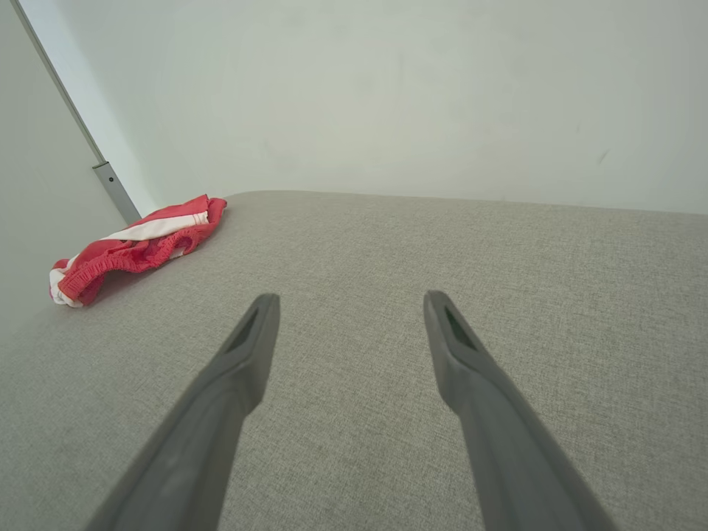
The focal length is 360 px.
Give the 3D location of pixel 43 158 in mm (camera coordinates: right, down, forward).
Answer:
(-751, -258, 880)

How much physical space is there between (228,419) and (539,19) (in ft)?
1.73

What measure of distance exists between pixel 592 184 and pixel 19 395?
2.176 ft

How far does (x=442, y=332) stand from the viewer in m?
0.09

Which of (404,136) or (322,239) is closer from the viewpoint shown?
(322,239)

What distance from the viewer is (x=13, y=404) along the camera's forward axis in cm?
28.9

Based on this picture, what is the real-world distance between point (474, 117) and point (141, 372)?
0.50 meters

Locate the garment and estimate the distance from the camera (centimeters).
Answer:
(136, 246), 41.1 centimeters

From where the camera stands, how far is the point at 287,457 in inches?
7.30

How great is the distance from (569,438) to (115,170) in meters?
1.20

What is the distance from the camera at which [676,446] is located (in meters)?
0.14

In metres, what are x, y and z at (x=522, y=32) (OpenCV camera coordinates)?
(0.201, -0.278, 0.432)

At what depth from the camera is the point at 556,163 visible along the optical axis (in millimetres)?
479

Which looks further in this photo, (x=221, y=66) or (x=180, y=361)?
(x=221, y=66)

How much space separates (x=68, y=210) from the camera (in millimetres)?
935

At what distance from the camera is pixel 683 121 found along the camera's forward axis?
386 millimetres

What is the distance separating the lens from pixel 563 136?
0.46 meters
